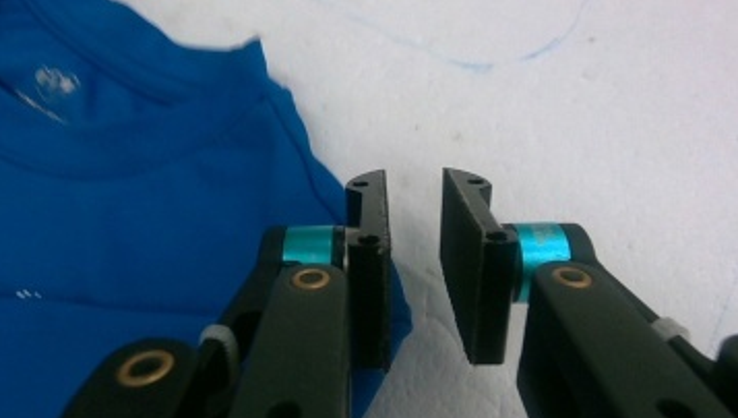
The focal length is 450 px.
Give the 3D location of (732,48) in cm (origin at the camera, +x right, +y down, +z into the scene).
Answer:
(12.0, -5.3, 14.7)

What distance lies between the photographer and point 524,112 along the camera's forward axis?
0.452ft

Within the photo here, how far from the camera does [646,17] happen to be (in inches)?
6.08

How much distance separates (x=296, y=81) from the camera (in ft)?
0.48

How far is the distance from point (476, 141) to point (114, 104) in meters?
0.11

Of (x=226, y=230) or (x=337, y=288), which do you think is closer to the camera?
(x=337, y=288)

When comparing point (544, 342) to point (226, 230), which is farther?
point (226, 230)

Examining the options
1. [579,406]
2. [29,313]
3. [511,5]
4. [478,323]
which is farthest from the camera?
[511,5]

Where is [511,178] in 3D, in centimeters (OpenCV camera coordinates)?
(4.1, -0.8, 12.8)

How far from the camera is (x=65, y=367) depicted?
0.10 metres

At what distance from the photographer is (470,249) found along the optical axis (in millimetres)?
82

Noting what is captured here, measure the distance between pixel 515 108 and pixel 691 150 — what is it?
2.02 inches

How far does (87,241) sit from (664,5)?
199mm

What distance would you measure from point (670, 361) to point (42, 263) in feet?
0.45

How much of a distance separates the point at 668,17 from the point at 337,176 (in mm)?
128

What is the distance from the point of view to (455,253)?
0.09 m

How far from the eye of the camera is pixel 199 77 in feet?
0.47

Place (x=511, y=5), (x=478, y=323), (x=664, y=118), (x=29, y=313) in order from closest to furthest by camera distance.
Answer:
1. (x=478, y=323)
2. (x=29, y=313)
3. (x=664, y=118)
4. (x=511, y=5)

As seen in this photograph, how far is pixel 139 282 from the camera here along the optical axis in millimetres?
113

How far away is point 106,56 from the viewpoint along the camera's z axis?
0.15 metres

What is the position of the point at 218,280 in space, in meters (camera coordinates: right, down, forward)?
(-0.038, 0.018, 0.113)

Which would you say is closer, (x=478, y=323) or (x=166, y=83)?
(x=478, y=323)
